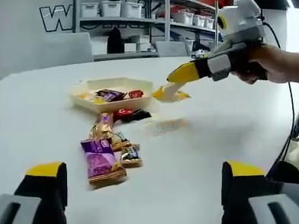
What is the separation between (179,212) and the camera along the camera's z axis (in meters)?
0.13

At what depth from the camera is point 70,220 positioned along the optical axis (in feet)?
0.37

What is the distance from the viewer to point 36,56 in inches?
78.42

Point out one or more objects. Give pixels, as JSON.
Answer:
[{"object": "tray", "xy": [83, 98]}]

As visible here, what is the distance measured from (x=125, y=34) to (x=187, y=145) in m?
2.88

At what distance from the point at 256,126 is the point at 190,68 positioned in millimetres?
192

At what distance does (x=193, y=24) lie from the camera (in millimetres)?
2900

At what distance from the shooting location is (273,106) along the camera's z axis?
0.37 metres

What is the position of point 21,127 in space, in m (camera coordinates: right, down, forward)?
(-0.252, 0.040, 0.246)

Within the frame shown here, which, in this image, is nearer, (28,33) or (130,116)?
(130,116)

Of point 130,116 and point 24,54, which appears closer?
point 130,116

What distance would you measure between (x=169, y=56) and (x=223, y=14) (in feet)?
4.56

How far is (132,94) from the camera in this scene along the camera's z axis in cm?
39.5

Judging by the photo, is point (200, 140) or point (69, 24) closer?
point (200, 140)

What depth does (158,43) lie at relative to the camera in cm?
145.5

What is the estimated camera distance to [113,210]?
0.437 feet

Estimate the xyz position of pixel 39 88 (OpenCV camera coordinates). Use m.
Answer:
(-0.406, -0.075, 0.488)

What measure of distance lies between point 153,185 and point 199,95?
333 mm
